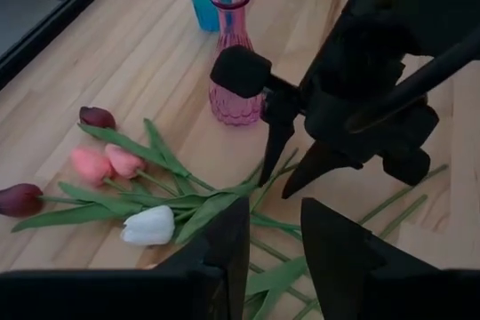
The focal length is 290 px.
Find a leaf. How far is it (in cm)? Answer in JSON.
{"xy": [90, 212], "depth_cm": 29.6}
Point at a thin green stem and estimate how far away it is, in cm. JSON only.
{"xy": [397, 196], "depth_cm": 30.5}
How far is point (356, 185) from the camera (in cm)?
31.3
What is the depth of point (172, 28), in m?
0.44
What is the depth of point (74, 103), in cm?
37.4
